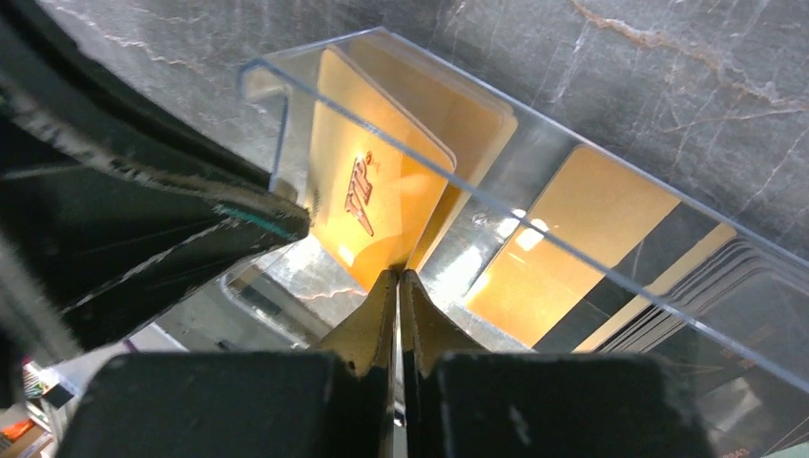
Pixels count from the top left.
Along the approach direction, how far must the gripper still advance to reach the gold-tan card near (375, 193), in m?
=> 0.021 metres
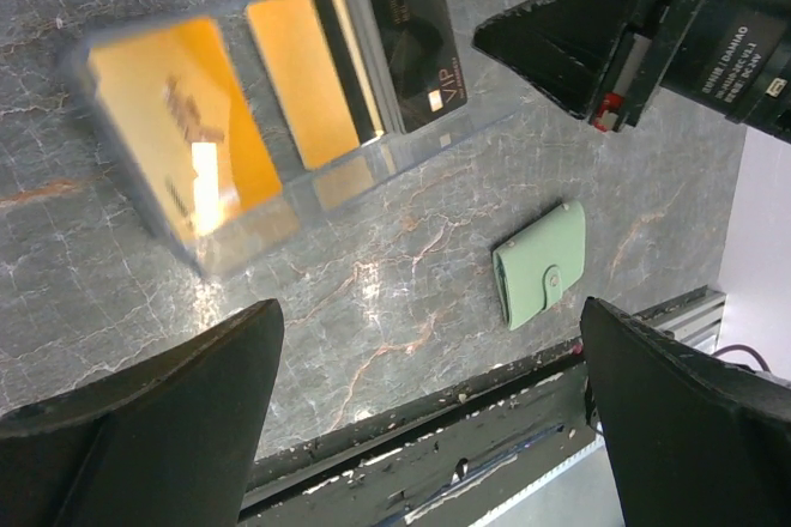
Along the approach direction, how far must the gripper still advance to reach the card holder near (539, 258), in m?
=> 0.182 metres
